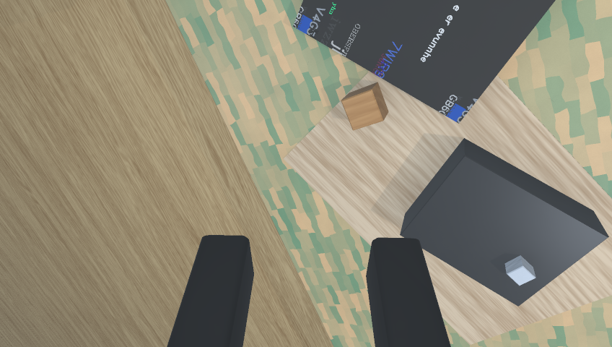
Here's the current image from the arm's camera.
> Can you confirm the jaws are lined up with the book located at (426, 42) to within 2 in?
no
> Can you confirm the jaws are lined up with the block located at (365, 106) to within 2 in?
no
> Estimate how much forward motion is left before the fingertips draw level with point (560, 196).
roughly 19.4 cm
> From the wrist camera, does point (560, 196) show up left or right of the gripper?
right
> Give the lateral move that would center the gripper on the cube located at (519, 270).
right: 19.5 cm
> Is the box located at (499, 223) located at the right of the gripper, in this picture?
yes
